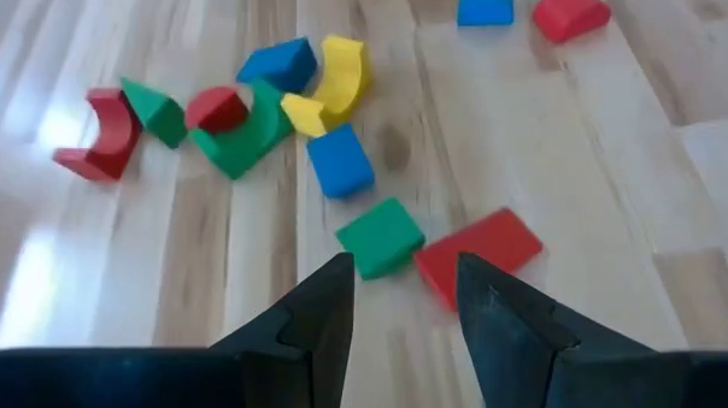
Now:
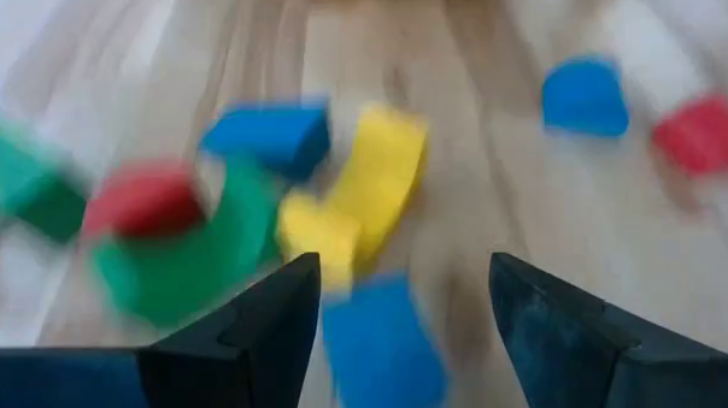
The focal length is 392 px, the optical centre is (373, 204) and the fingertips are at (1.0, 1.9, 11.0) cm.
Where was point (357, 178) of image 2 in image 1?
[326, 77]
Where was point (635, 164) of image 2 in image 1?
[518, 42]
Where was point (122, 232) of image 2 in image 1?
[205, 127]
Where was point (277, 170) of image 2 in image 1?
[279, 81]
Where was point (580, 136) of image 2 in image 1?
[482, 29]
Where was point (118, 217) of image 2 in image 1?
[200, 120]
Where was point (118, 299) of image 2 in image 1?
[210, 158]
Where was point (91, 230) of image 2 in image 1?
[190, 128]
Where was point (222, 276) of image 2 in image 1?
[259, 146]
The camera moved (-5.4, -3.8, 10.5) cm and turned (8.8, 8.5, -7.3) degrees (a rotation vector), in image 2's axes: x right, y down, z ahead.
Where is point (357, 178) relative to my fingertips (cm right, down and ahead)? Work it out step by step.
Same point in image 1: (326, 77)
Lens distortion: small
With the camera's turn undone = (326, 77) rotated by (-8.8, -8.5, 7.3) degrees = (281, 130)
Parallax in x = 281 - 357 = -76 px
Pixels from centre = 281 - 373 = -92 px
Depth = (focal length · move right - pixels from centre · move ahead) / parallax = (392 · (-5.4) - (-92) · 10.5) / (-76) = (-2116.8 - (-966)) / (-76) = -1150.8 / (-76) = 15.1 cm
Right of the camera = (x - centre x) · depth / focal length = (357 - 373) · 15.1 / 392 = -0.6 cm
Down from the camera = (y - centre y) · depth / focal length = (178 - 204) · 15.1 / 392 = -1.0 cm
From the fingertips = (right, down, depth) - fingertips = (-0.6, -1.0, 15.1) - (1.0, 1.9, 11.0) = (-1.6, -2.9, 4.1) cm
Between the fingers? no
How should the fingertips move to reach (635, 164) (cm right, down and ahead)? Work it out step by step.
Same point in image 1: (518, 42)
Lens distortion: small
With the camera's turn undone = (518, 42) rotated by (-8.8, -8.5, 7.3) degrees = (464, 128)
Parallax in x = 464 - 635 = -171 px
Pixels from centre = 464 - 373 = 91 px
Depth = (focal length · move right - pixels from centre · move ahead) / parallax = (392 · (-5.4) - 91 · 10.5) / (-171) = (-2116.8 - 955.5) / (-171) = -3072.3 / (-171) = 18.0 cm
Right of the camera ≈ 12.2 cm
Down from the camera ≈ -1.9 cm
From the fingertips = (right, down, depth) - fingertips = (12.2, -1.9, 18.0) - (1.0, 1.9, 11.0) = (11.2, -3.8, 7.0) cm
Between the fingers? no
